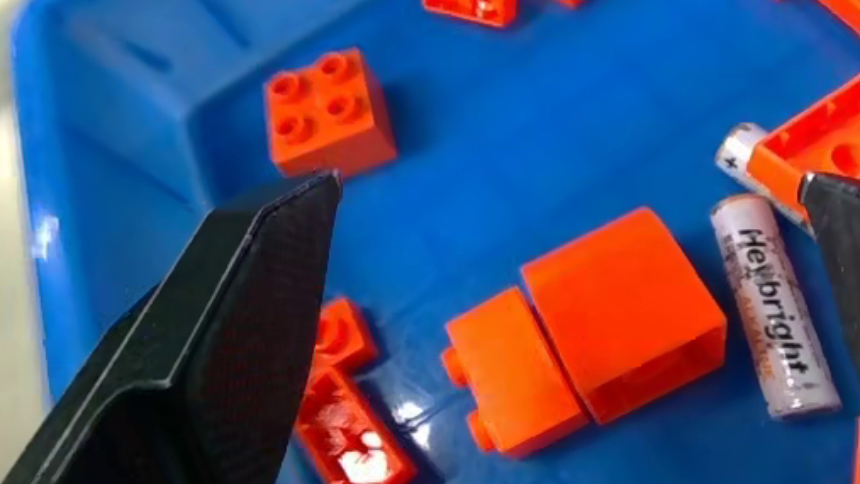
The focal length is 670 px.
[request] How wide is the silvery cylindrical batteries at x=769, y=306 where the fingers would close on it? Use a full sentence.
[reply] The true width of the silvery cylindrical batteries at x=769, y=306 is 0.5 in.
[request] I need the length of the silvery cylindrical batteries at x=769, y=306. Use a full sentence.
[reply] The true length of the silvery cylindrical batteries at x=769, y=306, not its pixel size, is 1.9 in.
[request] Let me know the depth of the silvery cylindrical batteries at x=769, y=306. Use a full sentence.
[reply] By my estimate, the silvery cylindrical batteries at x=769, y=306 are 5.7 in from the camera.
